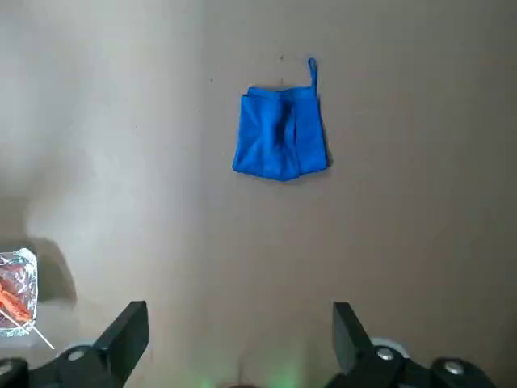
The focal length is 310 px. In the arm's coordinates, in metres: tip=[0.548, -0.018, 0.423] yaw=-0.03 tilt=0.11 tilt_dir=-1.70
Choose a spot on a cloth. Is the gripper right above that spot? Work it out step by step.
Cloth: at (280, 145)
Where the gripper would land: (257, 176)
Offset right in the picture ~ 0.039 m
Offset up in the picture ~ 0.054 m
Picture right, in the arm's axes = (cos(yaw), sin(yaw)) = (cos(-0.03), sin(-0.03)) = (1.000, -0.030)
Picture up, in the arm's axes = (-sin(yaw), cos(yaw)) = (0.030, 1.000)
Move = offset right * picture right + offset up * picture up = 0.039 * (1.000, -0.030) + 0.054 * (0.030, 1.000) = (0.041, 0.053) m
New position = tip + move = (0.548, -0.018) + (0.041, 0.053) = (0.589, 0.035) m
Distance to move = sqrt(0.041**2 + 0.053**2) = 0.067 m
Lined up (within 0.02 m)? 0.067 >= 0.02, so no
